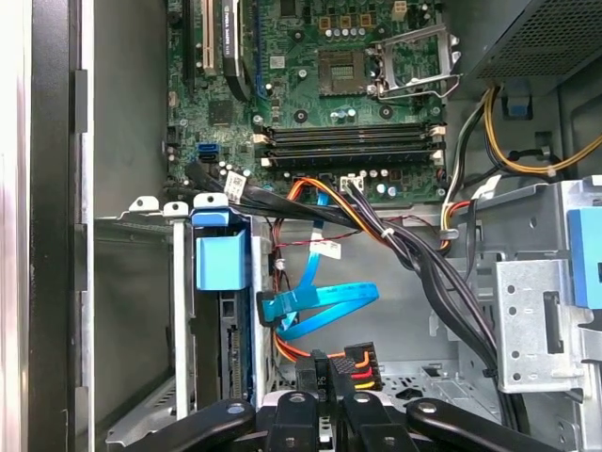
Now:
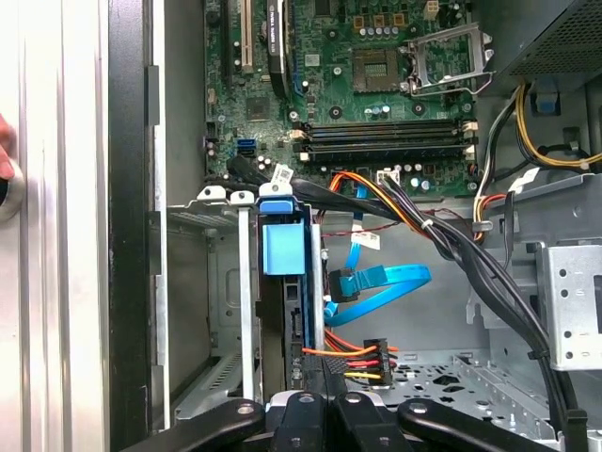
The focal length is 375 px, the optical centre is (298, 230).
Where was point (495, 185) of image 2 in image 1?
[465, 191]
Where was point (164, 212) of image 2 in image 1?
[91, 224]
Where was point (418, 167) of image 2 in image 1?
[384, 172]
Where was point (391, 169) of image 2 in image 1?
[356, 174]
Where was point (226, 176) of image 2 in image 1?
[186, 182]
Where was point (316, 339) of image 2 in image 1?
[253, 357]
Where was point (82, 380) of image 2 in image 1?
hidden
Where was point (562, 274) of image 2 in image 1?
[511, 290]
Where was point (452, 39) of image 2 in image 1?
[421, 40]
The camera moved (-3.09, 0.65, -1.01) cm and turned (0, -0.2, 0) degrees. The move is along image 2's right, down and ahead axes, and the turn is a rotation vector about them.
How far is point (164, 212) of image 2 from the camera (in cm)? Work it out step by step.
In image 1: (91, 224)
Lens distortion: small
Without the rotation = (91, 224) rotated by (0, 0.2, 0) degrees = (93, 224)
Shift in x = 93 - 164 = -71 px
Pixels from centre = 93 - 298 = -205 px
Depth = (focal length * move right - pixels from centre * move ahead) / shift = (375 * (-3.09) - (-205) * (-1.01)) / (-71) = (-1158.75 - 207.05) / (-71) = -1365.8 / (-71) = 19.2 cm
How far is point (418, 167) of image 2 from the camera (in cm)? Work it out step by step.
In image 1: (384, 172)
Lens distortion: small
Without the rotation = (384, 172) rotated by (0, 0.2, 0) degrees = (385, 172)
Shift in x = 385 - 418 = -33 px
Pixels from centre = 385 - 298 = 87 px
Depth = (focal length * move right - pixels from centre * move ahead) / shift = (375 * (-3.09) - 87 * (-1.01)) / (-33) = (-1158.75 - (-87.87)) / (-33) = -1070.88 / (-33) = 32.5 cm
